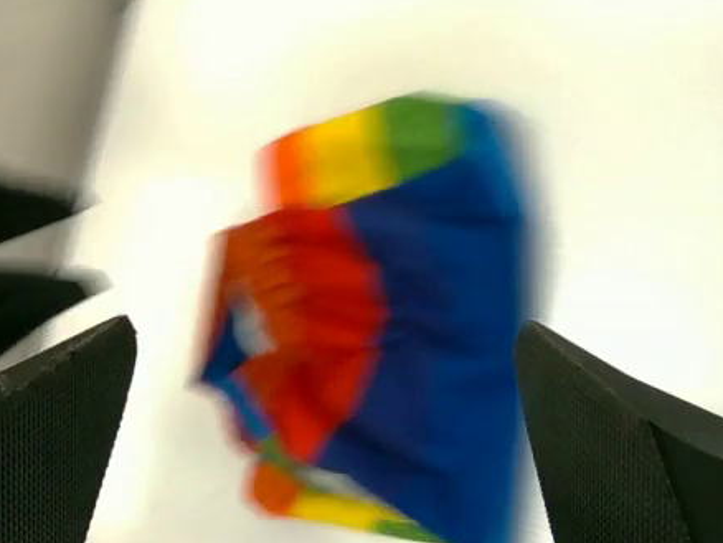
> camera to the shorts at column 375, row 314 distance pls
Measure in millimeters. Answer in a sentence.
The camera is 500mm from the shorts at column 375, row 314.
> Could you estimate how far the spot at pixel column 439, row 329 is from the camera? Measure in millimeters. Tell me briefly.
Maybe 467mm.
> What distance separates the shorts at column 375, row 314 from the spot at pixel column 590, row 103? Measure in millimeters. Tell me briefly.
Approximately 223mm.
